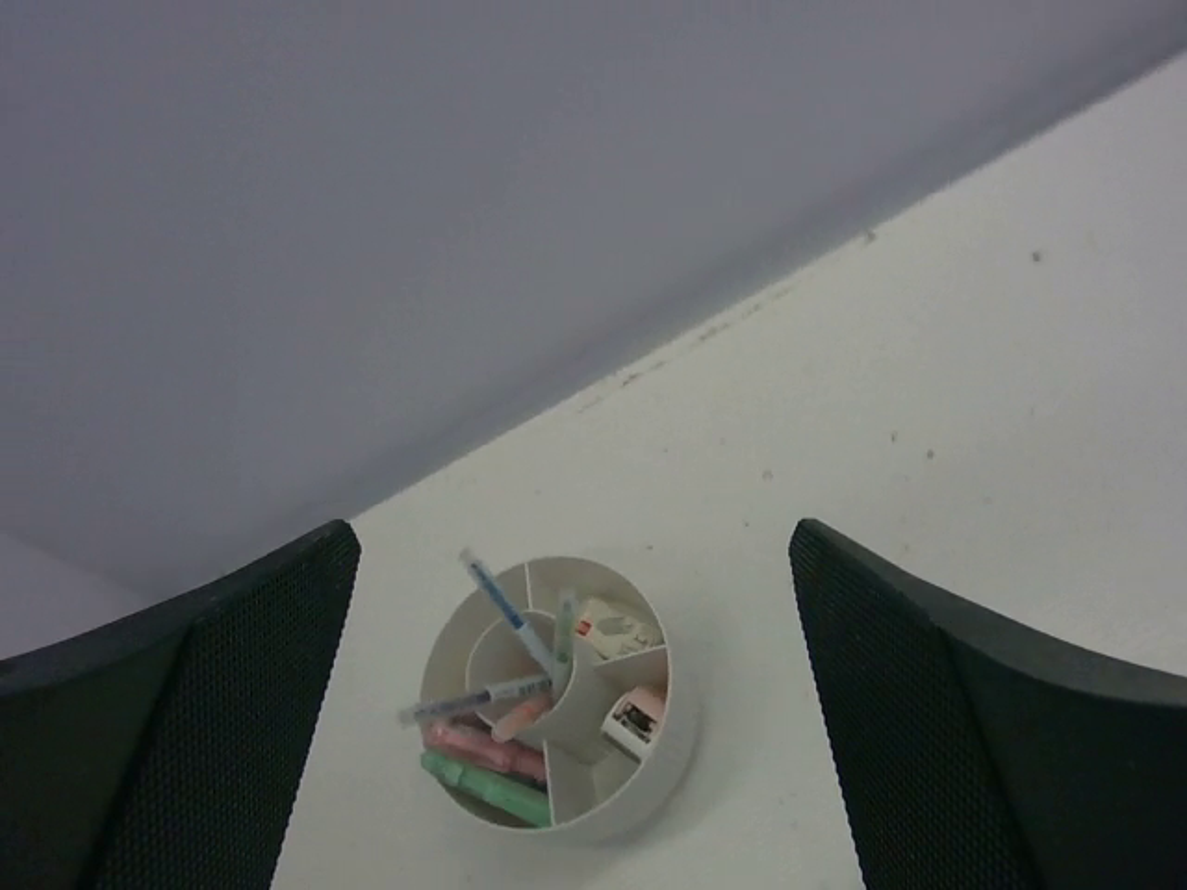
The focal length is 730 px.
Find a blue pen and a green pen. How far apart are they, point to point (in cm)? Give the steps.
Blue pen: pixel (538, 653), depth ≈ 38.1 cm
Green pen: pixel (479, 783), depth ≈ 36.9 cm
Gap in the image plane ≈ 7.0 cm
Depth gap = 38.1 - 36.9 = 1.2 cm
Straight-line distance = sqrt(gap in the image plane^2 + depth gap^2) = sqrt(7.0^2 + 1.2^2) = 7.1 cm
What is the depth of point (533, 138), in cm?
47.6
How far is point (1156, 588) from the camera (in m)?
0.40
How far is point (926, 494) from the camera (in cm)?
47.0
